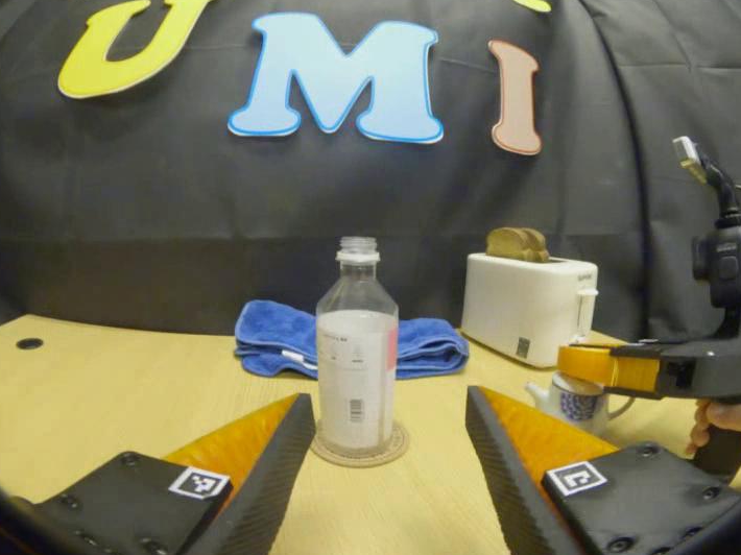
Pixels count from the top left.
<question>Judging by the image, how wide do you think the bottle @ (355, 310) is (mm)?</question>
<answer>60 millimetres</answer>
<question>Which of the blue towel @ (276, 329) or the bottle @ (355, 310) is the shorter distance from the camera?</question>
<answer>The bottle</answer>
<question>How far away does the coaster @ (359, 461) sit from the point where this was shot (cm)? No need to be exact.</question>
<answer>24 centimetres</answer>
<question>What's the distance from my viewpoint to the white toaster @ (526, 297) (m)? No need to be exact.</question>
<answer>0.45 metres</answer>
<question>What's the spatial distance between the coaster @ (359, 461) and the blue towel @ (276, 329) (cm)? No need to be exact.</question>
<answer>32 centimetres</answer>
